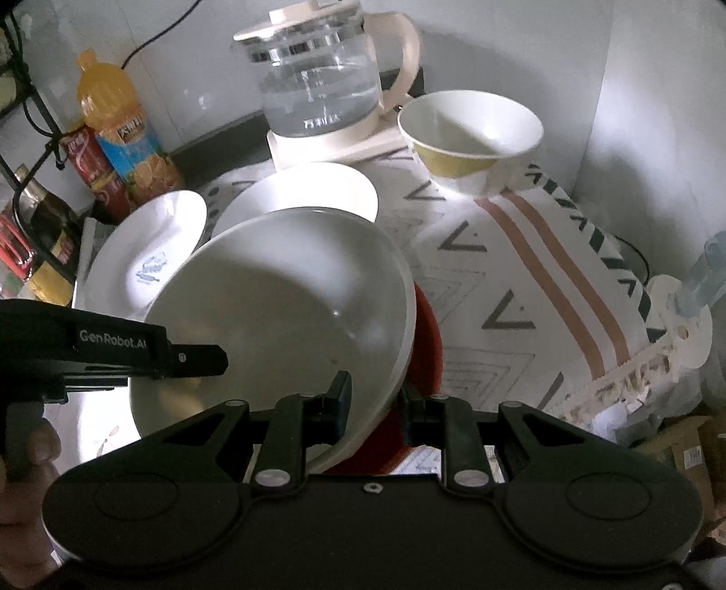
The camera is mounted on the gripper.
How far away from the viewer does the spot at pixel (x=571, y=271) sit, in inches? about 10.4 in
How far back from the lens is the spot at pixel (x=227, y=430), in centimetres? about 7.2 cm
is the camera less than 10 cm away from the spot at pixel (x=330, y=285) no
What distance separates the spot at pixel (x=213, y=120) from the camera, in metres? about 0.426 m
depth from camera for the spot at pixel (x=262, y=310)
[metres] about 0.190 m
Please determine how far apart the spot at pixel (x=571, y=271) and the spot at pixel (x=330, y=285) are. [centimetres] about 21.6 cm
